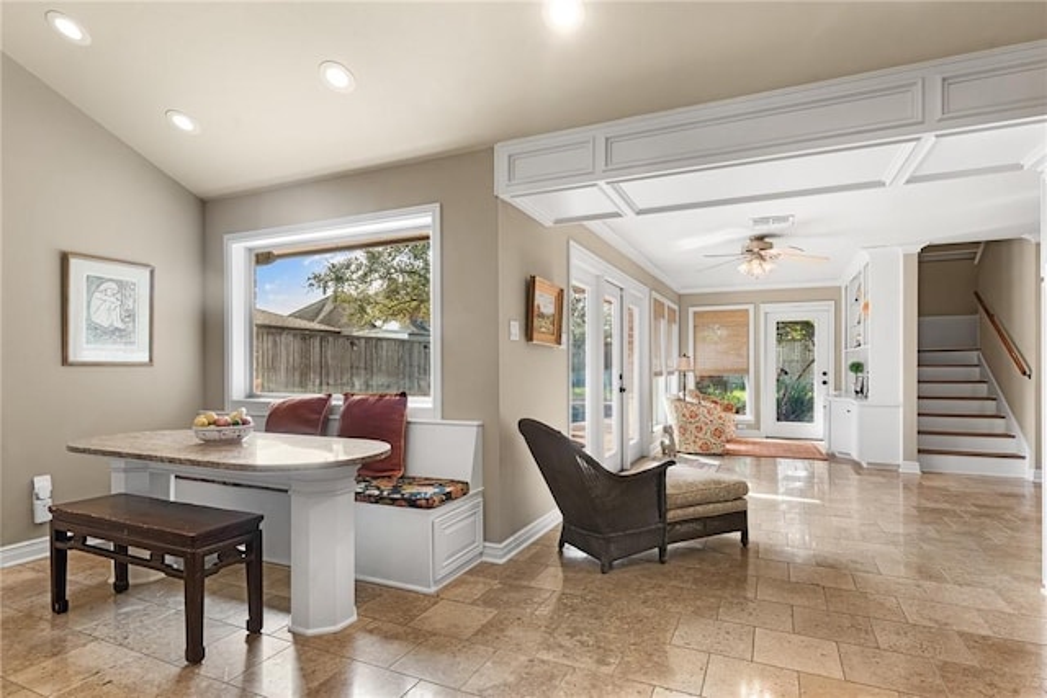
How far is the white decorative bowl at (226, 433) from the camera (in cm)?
273.6
